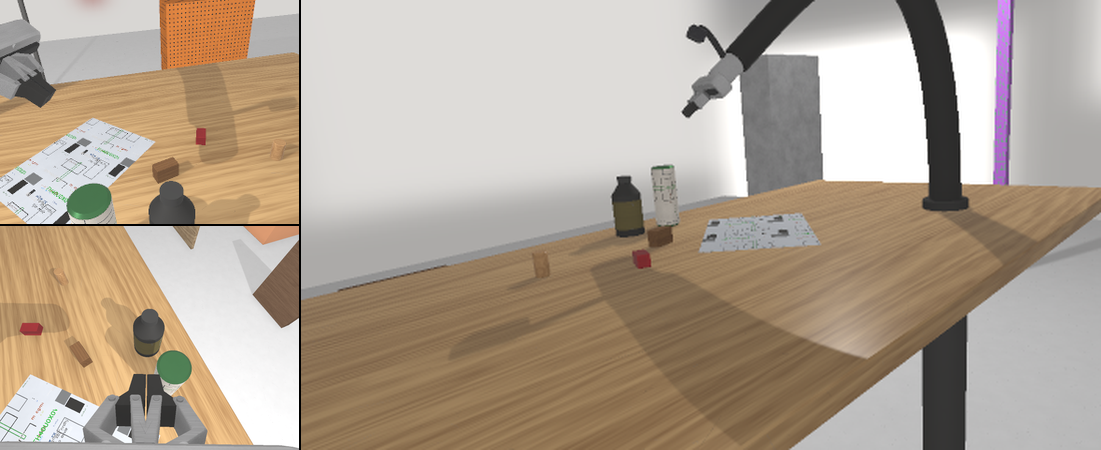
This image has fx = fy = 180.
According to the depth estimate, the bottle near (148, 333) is 32.7 centimeters from the camera.
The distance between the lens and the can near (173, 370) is 26.2 centimeters.
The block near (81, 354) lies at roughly 37.3 centimeters from the camera.
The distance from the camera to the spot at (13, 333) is 42.1 centimeters.
